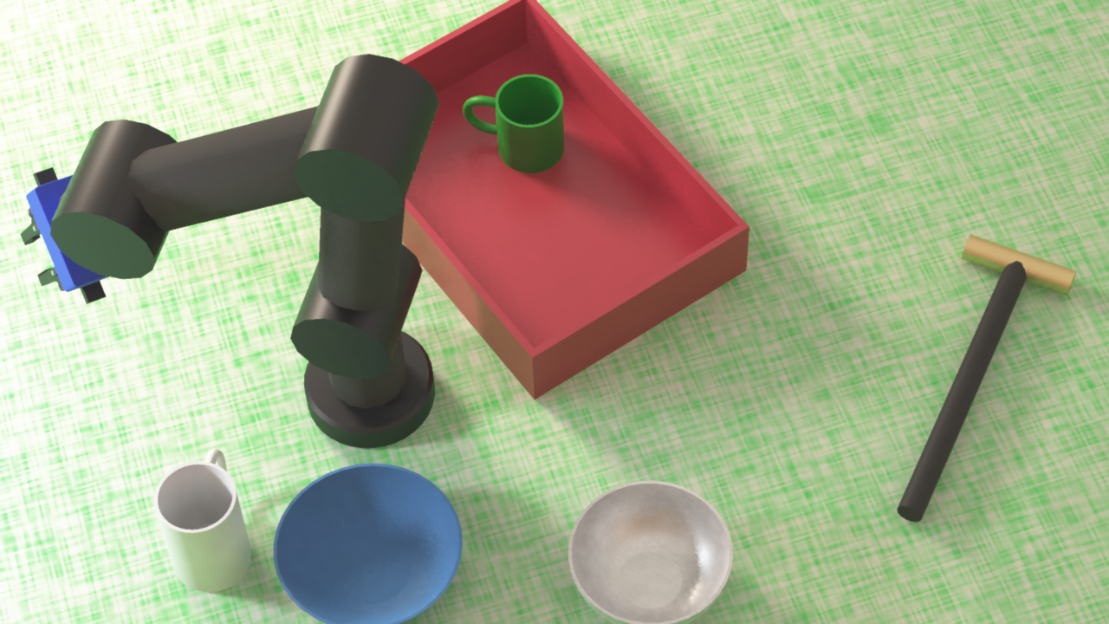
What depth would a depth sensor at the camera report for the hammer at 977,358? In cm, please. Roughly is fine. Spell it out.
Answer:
Two hundred forty-two centimetres.
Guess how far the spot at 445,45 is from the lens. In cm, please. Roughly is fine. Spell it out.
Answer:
Two hundred sixty centimetres.
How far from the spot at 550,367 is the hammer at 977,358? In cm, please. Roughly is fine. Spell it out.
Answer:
Forty-one centimetres.
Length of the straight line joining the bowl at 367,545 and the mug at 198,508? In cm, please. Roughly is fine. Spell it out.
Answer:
Sixteen centimetres.
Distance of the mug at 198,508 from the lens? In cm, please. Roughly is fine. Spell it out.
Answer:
Two hundred thirty-three centimetres.
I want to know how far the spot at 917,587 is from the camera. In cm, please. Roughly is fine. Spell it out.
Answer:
Two hundred thirty-one centimetres.
